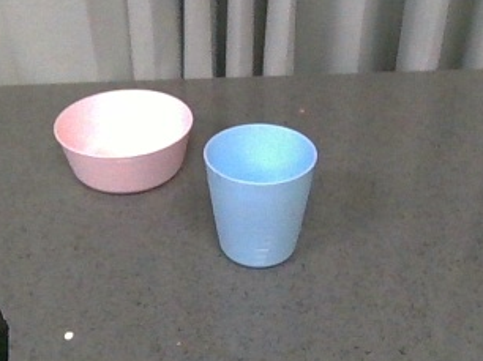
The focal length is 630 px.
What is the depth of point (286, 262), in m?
0.45
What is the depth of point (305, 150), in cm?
43.7
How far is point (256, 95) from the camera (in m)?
0.68
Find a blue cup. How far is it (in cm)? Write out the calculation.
Pixel: (261, 164)
Edge pixels: (260, 125), (260, 267)
Size in pixels = 267 - 125 = 142 px
Real size ≈ 10.2 cm
Distance = focal length * real size / size in pixels = 630 * 10.2 / 142 = 45.3 cm
